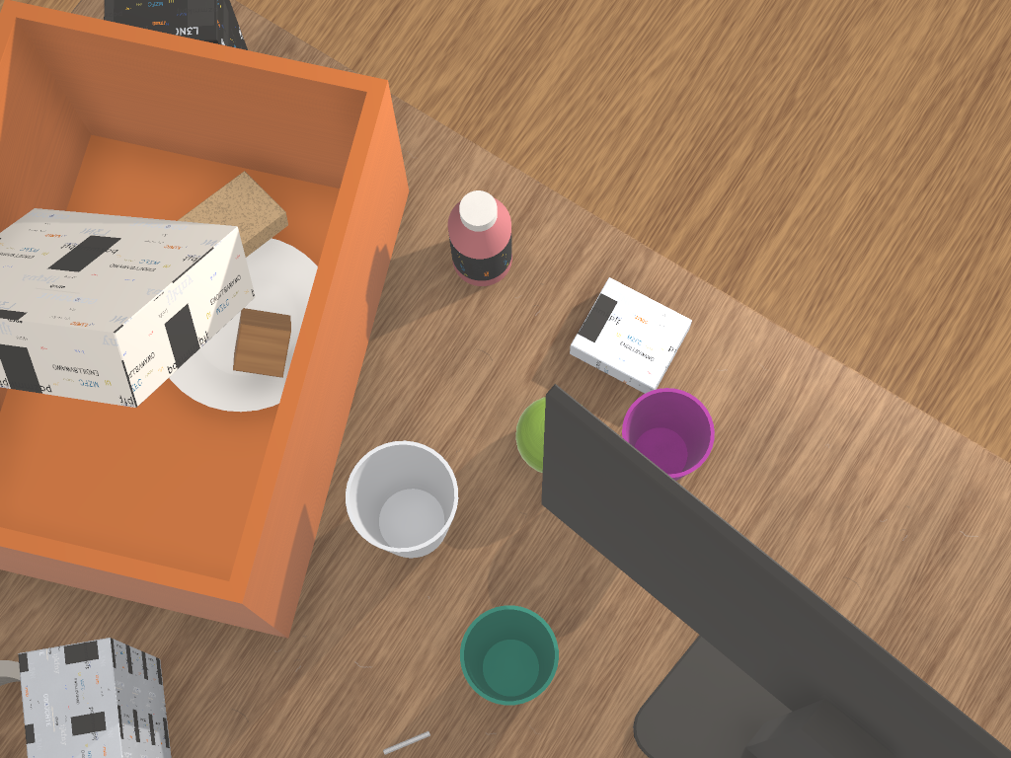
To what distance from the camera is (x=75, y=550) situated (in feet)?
3.638

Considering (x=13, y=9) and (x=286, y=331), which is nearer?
(x=13, y=9)

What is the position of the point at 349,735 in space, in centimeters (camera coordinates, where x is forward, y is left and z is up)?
(128.9, 12.4, -28.6)

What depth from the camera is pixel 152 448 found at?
1350 millimetres

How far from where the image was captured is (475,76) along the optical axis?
8.110 ft

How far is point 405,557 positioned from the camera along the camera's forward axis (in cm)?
131.8

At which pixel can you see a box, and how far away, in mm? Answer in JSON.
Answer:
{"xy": [112, 301], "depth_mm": 1114}

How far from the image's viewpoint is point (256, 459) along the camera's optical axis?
1.346 meters

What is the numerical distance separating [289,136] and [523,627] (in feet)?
1.446

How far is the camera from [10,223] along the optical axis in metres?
1.293

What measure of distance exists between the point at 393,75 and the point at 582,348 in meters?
1.238

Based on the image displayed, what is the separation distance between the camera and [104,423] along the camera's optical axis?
1.356 metres

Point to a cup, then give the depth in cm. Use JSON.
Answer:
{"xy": [508, 654], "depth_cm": 130.0}

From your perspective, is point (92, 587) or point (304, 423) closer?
point (304, 423)

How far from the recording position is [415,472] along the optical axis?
1296mm

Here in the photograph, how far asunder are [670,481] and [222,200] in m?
0.633

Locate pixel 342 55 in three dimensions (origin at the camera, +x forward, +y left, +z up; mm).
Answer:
(2484, 252, 499)

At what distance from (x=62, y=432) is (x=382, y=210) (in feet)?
1.091

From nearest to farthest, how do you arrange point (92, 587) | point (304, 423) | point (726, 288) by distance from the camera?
point (304, 423)
point (92, 587)
point (726, 288)
